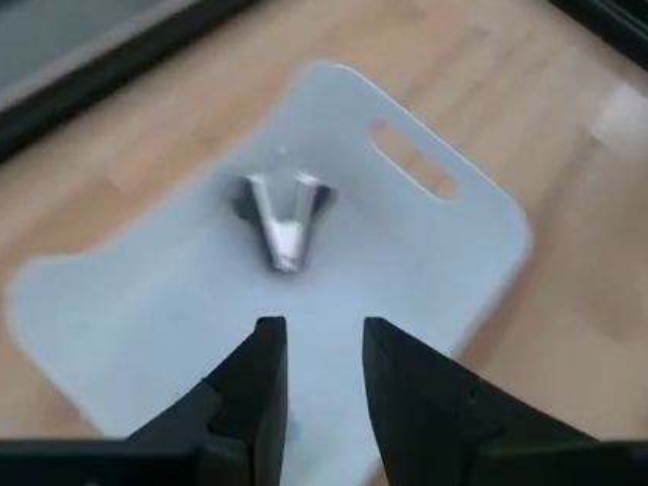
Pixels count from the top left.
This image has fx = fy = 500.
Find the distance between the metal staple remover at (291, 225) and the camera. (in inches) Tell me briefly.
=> The camera is separated from the metal staple remover at (291, 225) by 11.0 in.
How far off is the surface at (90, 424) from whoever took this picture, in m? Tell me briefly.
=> Measured from the camera, the surface at (90, 424) is 0.223 m away.
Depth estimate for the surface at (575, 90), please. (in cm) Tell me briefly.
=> Measured from the camera, the surface at (575, 90) is 43.6 cm away.
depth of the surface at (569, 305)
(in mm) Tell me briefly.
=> The surface at (569, 305) has a depth from the camera of 334 mm.
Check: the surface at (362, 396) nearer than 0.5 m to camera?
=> Yep.
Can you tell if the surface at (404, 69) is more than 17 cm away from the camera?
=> Yep.
